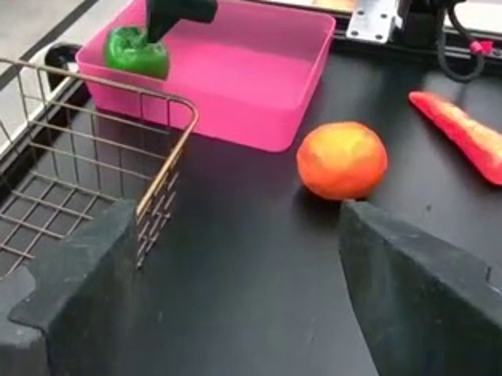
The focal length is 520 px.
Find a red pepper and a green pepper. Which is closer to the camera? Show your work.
Red pepper: pixel (493, 151), depth ≈ 48.7 cm
Green pepper: pixel (133, 55), depth ≈ 56.2 cm
Depths: 48.7 < 56.2
Answer: red pepper
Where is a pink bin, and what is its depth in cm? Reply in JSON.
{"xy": [250, 56], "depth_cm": 66.1}
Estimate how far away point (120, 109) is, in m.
0.593
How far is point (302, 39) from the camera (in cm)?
63.0
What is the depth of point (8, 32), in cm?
250.9
